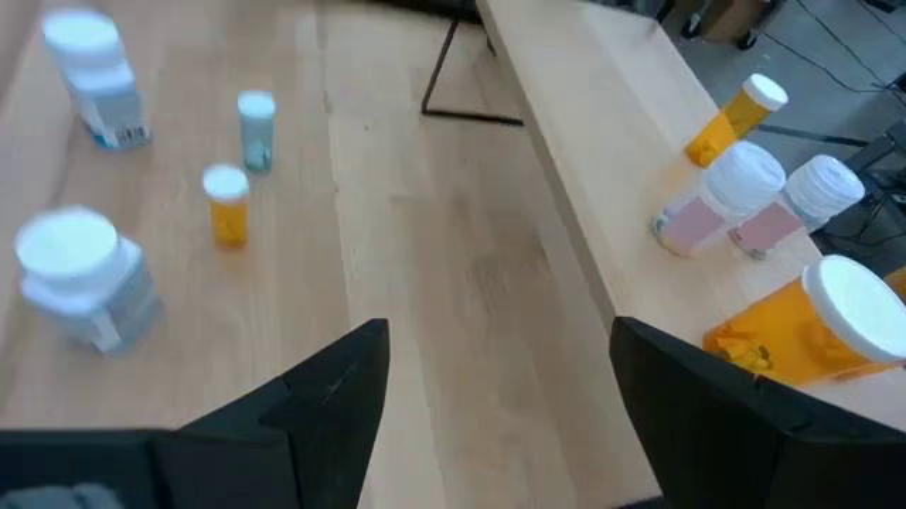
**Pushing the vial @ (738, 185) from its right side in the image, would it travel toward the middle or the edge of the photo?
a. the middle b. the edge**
a

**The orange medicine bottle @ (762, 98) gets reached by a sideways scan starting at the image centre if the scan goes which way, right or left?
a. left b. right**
b

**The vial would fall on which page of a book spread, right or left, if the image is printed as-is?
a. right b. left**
a

